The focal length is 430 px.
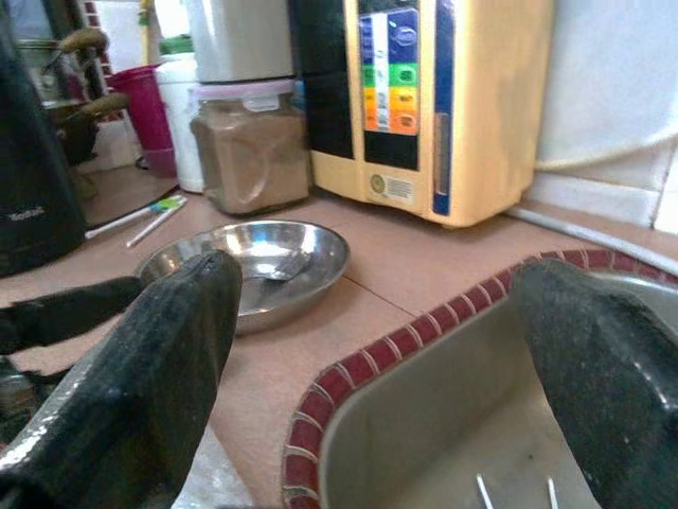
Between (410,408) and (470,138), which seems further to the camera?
(470,138)

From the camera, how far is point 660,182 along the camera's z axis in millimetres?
375

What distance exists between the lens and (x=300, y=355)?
0.262 metres

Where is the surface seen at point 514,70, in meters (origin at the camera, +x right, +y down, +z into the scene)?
(0.148, -0.151, 0.352)

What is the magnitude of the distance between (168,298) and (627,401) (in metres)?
0.074

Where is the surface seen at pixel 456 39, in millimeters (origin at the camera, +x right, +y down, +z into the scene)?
(88, -158, 314)

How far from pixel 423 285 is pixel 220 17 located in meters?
0.340

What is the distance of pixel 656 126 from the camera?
366mm

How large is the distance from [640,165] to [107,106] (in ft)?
1.940

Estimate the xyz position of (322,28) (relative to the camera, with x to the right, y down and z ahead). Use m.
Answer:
(-0.017, -0.221, 0.418)

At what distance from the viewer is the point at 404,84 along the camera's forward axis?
0.361m

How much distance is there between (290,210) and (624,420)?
452mm

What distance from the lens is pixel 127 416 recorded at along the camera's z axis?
5.5 centimetres

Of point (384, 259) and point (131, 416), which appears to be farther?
point (384, 259)

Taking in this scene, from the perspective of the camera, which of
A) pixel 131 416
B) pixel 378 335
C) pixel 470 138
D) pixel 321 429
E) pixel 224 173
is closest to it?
pixel 131 416

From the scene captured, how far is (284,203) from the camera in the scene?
0.493m

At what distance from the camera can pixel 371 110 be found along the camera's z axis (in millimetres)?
398

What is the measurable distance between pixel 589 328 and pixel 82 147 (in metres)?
0.696

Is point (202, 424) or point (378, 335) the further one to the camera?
point (378, 335)

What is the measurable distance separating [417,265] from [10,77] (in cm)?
39.8

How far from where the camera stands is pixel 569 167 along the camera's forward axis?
43.0 cm

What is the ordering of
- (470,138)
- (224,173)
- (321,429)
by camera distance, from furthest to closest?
(224,173)
(470,138)
(321,429)

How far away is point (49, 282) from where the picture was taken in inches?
15.08
